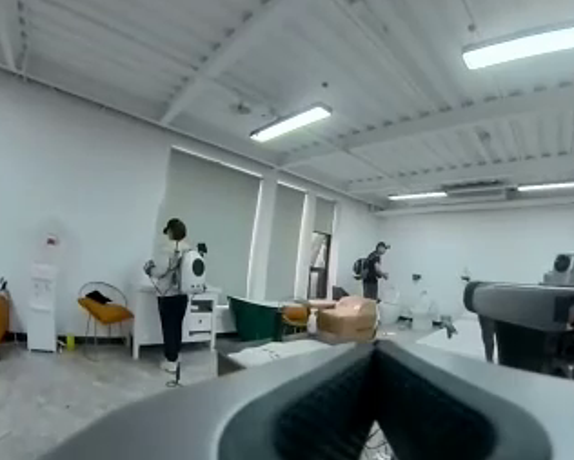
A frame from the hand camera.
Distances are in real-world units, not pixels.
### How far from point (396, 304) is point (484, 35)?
The distance separating point (484, 35) and point (396, 304) is roughly 17.0 ft.

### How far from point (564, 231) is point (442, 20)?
The distance separating point (442, 20) and point (564, 231) is roughly 14.1 ft.

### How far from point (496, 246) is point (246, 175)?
The distance separating point (246, 175) and point (496, 246) is roughly 15.0 ft.

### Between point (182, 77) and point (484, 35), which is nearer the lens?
Of point (484, 35) and point (182, 77), the one in front from the camera's view is point (484, 35).

